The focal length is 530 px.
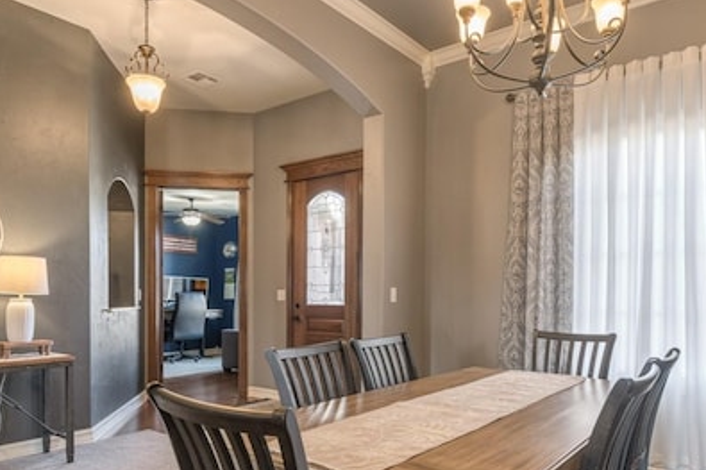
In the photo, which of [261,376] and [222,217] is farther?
[222,217]

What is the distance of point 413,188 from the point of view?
14.1ft

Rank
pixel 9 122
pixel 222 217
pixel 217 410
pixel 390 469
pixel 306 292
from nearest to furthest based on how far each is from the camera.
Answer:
pixel 217 410
pixel 390 469
pixel 9 122
pixel 306 292
pixel 222 217

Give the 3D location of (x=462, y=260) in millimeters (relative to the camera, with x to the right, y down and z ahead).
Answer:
(869, 211, 4161)

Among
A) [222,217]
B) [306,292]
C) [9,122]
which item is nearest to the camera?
[9,122]

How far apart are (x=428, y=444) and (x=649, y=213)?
2.54 metres

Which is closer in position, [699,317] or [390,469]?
[390,469]

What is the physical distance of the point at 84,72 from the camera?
4.21 meters

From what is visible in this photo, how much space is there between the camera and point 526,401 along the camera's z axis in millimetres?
1973

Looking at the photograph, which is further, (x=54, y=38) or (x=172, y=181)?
(x=172, y=181)

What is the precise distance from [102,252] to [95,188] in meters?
0.54

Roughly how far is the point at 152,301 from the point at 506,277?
355 centimetres

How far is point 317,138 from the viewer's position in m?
5.29

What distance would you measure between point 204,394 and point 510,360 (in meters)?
3.43

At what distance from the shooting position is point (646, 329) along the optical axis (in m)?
3.20

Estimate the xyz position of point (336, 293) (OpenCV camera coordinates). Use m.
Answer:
(-0.14, 0.57, 4.99)

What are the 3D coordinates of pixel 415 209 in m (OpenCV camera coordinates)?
(0.51, -0.19, 4.32)

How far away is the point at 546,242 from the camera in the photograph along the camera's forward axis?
360 centimetres

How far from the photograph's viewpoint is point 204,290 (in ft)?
33.5

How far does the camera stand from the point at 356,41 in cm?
384

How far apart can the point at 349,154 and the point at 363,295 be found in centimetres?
154

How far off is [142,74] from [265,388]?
315cm

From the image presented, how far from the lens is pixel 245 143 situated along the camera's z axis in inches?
230
